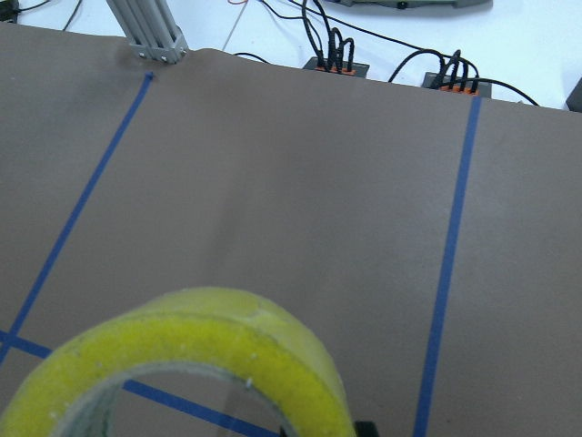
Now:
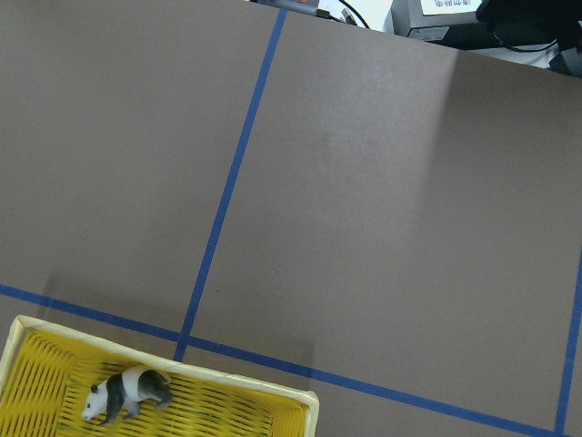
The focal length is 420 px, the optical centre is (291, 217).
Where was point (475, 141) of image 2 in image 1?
out of view
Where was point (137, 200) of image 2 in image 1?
[332, 298]
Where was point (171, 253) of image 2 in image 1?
[377, 366]
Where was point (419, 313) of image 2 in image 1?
out of view
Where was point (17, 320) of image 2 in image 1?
out of view
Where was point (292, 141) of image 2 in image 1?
[513, 233]
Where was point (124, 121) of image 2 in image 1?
[313, 209]
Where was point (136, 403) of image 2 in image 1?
out of view
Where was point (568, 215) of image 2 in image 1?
out of view
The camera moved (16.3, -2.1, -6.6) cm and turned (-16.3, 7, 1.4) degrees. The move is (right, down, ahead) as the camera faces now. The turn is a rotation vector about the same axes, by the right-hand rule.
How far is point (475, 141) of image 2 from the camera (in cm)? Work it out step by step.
Same point in image 1: out of view, so can't triangulate
Depth by eye: about 48.2 cm
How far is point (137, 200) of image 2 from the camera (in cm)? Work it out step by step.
Same point in image 1: (332, 298)
Lens distortion: small
With the camera's turn undone = (332, 298) rotated by (16.3, -7, -1.4) degrees = (280, 177)
Parallax in x = 280 - 137 = 143 px
Pixels from centre = 280 - 291 = -11 px
Depth = (focal length * move right - pixels from centre * move ahead) / parallax = (420 * 16.3 - (-11) * (-6.6)) / 143 = (6846 - 72.6) / 143 = 6773.4 / 143 = 47.4 cm
